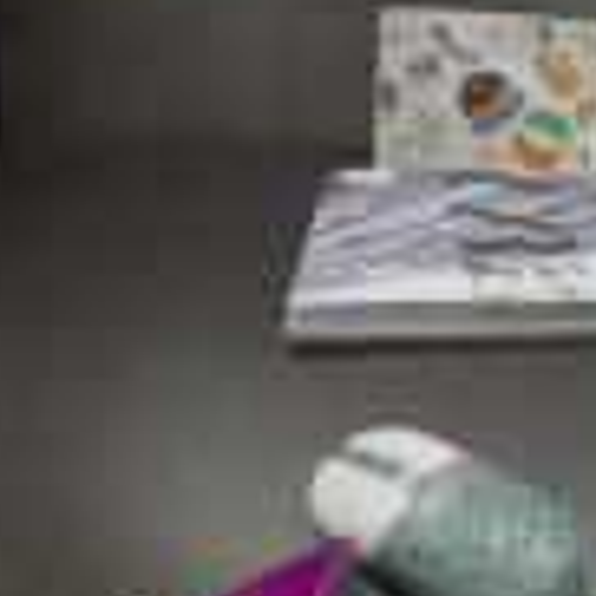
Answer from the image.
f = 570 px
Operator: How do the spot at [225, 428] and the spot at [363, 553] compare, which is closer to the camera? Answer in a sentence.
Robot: Of the two, the spot at [225, 428] and the spot at [363, 553], the one nearest the camera is the spot at [363, 553].
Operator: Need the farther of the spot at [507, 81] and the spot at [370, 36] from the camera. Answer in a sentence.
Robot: Of the pair the spot at [507, 81] and the spot at [370, 36], the one farther out is the spot at [370, 36].
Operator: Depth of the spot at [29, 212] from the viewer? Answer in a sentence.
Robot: The camera sees the spot at [29, 212] at a depth of 55.1 centimetres.
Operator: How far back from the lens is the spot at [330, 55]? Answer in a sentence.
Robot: The estimated depth of the spot at [330, 55] from the camera is 55.6 centimetres.
